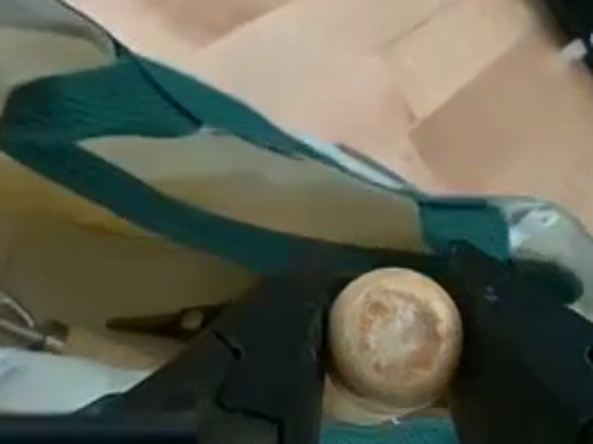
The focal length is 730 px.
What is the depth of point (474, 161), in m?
0.44
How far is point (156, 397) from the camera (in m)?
0.06
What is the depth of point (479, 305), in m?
0.08
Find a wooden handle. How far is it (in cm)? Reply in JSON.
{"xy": [397, 330], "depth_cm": 8.7}
